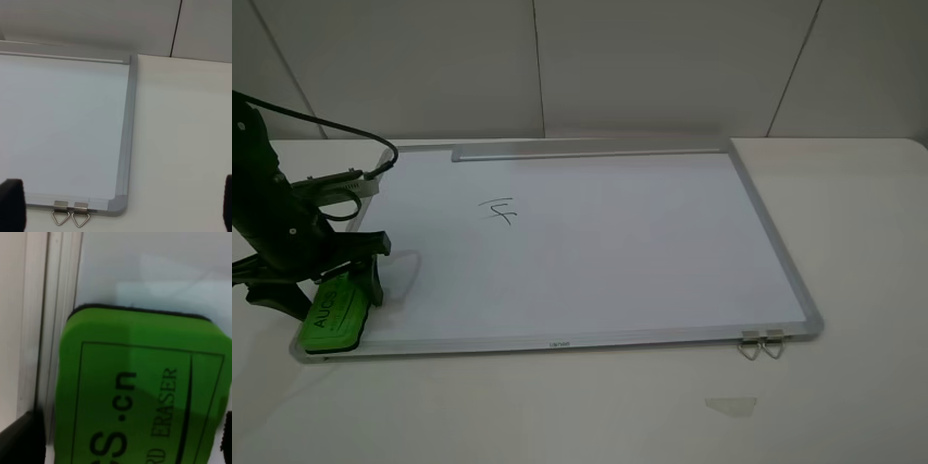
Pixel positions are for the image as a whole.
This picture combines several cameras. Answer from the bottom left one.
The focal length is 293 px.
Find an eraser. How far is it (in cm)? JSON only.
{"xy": [144, 391], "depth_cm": 9.1}
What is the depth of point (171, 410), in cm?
9.5
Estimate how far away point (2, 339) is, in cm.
10.2
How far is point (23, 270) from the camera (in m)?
0.093
